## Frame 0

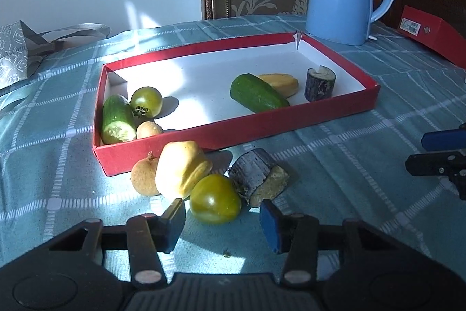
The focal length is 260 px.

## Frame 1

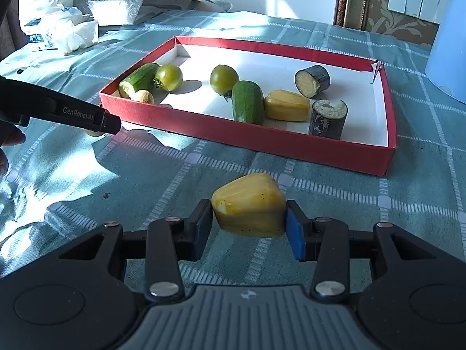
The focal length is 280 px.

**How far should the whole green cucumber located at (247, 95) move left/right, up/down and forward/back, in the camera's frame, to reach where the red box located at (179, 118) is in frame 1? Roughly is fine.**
7 cm to the left, 2 cm down, 1 cm back.

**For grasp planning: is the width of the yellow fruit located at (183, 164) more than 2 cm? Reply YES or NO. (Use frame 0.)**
YES.

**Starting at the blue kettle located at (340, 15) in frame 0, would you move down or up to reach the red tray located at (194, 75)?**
Down.

